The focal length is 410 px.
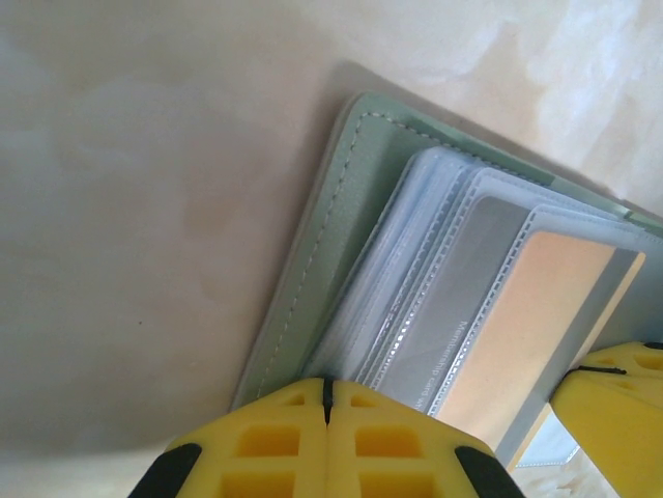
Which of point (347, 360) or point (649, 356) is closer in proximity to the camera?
point (347, 360)

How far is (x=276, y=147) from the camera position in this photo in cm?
7.0

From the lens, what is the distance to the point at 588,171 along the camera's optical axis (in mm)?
108

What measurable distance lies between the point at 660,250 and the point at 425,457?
0.12 meters

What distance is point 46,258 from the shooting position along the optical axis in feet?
0.20

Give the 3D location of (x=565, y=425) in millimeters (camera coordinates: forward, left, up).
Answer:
(125, -75, -54)

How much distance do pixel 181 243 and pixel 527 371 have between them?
0.10 meters

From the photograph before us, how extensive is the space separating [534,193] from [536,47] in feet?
0.10

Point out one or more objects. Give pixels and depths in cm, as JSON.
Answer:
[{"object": "tan-gold card", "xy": [539, 322], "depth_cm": 10.7}, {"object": "silver card", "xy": [466, 291], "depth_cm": 9.1}]

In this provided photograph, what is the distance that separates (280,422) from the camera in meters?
0.07

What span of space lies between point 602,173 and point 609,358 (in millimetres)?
61

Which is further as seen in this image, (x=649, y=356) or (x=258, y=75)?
(x=649, y=356)

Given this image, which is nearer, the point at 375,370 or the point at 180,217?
the point at 180,217

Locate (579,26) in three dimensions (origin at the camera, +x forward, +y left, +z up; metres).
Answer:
(0.086, -0.055, 0.048)

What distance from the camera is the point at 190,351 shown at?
0.259 feet

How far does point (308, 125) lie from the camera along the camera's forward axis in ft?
0.23

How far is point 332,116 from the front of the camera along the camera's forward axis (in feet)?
0.23

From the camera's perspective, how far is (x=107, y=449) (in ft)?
0.26
